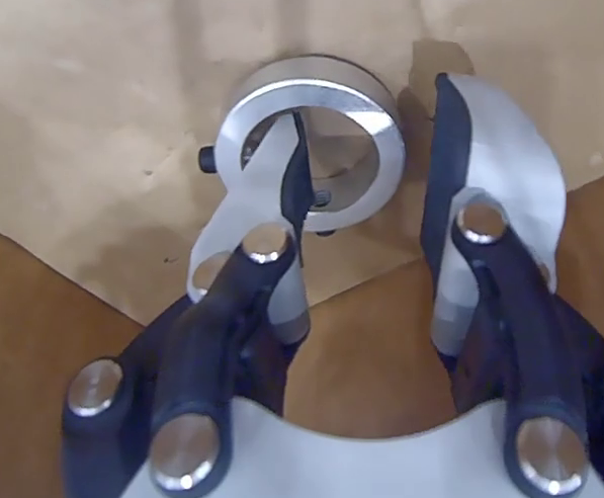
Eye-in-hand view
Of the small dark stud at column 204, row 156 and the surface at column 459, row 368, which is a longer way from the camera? The small dark stud at column 204, row 156
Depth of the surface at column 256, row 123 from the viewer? Around 121 mm
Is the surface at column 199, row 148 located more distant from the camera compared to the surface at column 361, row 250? No
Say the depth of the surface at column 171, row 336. Around 83 mm
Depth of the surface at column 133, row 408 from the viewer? Around 82 mm
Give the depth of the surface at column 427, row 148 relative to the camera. Around 137 mm
